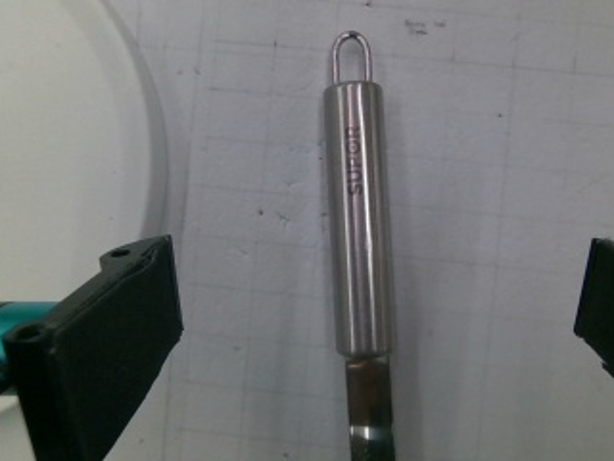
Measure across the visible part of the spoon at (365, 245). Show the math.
Real size: about 2.0 cm
Opposite edges: (332, 247), (388, 245)
Apparent size = sqrt((388 - 332)^2 + (247 - 245)^2) = 56 px
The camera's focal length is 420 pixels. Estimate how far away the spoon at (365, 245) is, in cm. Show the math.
Distance from the camera = focal length * real size / apparent size = 420 * 2.0 / 56 = 15.0 cm
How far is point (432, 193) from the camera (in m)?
0.165
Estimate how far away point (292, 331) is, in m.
0.166
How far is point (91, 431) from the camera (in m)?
0.063
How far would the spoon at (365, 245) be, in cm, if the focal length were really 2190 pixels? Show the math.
Distance from the camera = focal length * real size / apparent size = 2190 * 2.0 / 56 = 78.2 cm
